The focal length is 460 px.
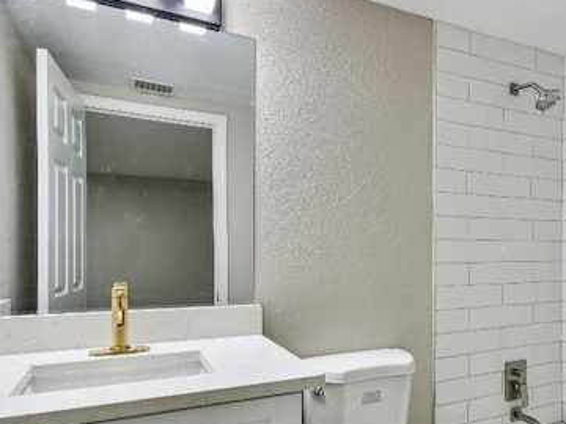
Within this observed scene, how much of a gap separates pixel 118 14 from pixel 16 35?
0.29 meters

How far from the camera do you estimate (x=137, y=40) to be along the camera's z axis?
1.63 m

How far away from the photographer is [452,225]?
6.34 feet

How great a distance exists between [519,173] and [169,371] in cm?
176

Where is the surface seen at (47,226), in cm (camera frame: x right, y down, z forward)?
(-68, 5, 148)

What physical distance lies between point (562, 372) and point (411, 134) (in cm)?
144

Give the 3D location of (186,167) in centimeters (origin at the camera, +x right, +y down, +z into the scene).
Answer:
(-31, -14, 164)

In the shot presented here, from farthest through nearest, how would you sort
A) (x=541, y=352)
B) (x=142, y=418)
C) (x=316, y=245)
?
(x=541, y=352) > (x=316, y=245) > (x=142, y=418)

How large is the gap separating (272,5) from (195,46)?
0.32m

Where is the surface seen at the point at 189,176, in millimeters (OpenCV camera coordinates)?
(-304, -112, 1635)

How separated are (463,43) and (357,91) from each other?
1.99 feet

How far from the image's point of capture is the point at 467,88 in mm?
2014

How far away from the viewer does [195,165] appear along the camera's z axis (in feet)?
5.39

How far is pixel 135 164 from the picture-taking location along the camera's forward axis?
158cm

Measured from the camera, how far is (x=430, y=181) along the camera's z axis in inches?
75.5

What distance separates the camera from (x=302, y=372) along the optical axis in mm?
1088

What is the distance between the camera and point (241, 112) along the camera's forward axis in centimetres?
169

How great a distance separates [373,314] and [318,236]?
399mm

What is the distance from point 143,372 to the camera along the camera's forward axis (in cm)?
134

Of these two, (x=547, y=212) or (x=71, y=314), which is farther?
(x=547, y=212)

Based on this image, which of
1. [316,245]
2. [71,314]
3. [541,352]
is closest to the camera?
[71,314]

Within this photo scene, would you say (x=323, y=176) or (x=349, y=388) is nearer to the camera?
(x=349, y=388)

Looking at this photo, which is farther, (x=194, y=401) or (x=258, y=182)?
(x=258, y=182)
